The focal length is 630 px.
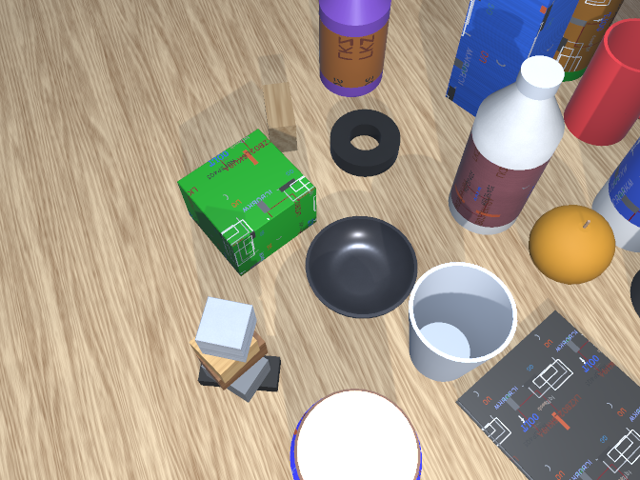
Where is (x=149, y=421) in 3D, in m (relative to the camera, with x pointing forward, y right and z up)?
(0.522, -0.143, -0.152)

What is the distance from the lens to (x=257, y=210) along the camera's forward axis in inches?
21.34

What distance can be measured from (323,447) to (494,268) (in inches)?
10.15

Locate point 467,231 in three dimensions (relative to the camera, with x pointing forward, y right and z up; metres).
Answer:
(0.602, 0.139, 0.008)

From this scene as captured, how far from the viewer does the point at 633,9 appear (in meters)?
1.595

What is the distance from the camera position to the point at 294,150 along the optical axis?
0.646 metres

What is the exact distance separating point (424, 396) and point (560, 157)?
285 mm

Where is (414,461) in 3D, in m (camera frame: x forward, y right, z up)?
(0.409, 0.061, -0.143)

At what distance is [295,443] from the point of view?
0.416 meters

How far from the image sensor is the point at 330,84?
0.672 m

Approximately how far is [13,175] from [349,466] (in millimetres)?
454

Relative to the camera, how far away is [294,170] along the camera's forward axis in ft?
1.839

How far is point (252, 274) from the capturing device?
22.94 inches

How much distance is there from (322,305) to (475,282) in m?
0.144

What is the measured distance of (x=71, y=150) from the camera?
0.648m

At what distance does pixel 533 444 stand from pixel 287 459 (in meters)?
0.196

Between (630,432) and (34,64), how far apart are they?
0.696 meters

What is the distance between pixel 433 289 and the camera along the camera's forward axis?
502mm
